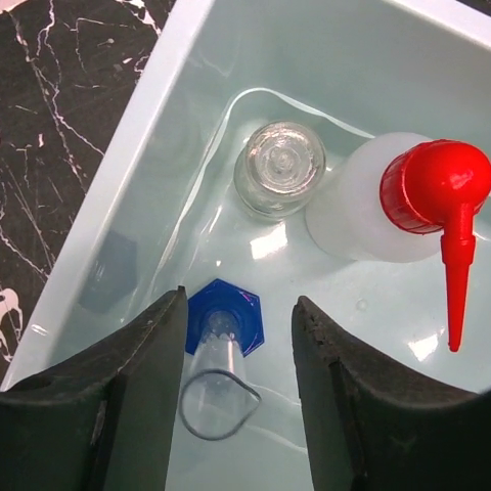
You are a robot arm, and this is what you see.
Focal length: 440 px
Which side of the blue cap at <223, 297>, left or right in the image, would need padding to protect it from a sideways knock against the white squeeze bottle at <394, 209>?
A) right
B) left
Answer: A
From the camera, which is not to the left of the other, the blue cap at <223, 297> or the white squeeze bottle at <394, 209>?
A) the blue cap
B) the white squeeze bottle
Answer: B
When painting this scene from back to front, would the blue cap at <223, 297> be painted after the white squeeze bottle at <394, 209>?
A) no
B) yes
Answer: A
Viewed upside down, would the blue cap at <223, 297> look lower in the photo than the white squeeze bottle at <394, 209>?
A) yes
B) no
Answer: B
